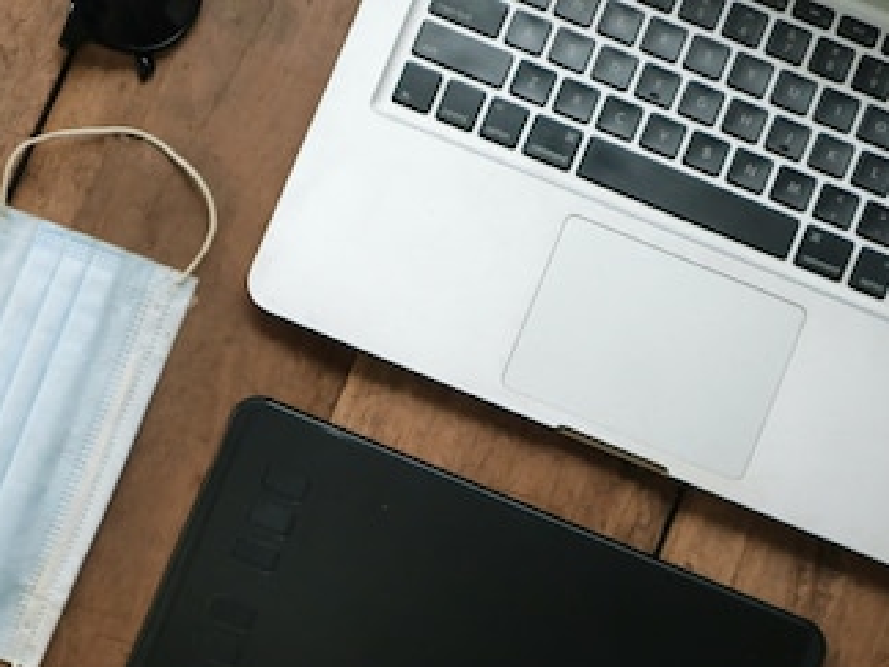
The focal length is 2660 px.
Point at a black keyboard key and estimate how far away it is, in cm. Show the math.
Position in the image: (687, 199)
Endpoints: (585, 155), (791, 240)
Size in pixels = sqrt((791 - 585)**2 + (240 - 155)**2) = 223 px
Real size ~ 9.1 cm
Depth = focal length * real size / size in pixels = 2660 * 9.1 / 223 = 108.5 cm
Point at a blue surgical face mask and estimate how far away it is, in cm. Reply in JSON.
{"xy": [9, 437], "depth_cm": 110.5}
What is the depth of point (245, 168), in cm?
111.6
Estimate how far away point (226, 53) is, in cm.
112.0
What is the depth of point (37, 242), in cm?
111.1
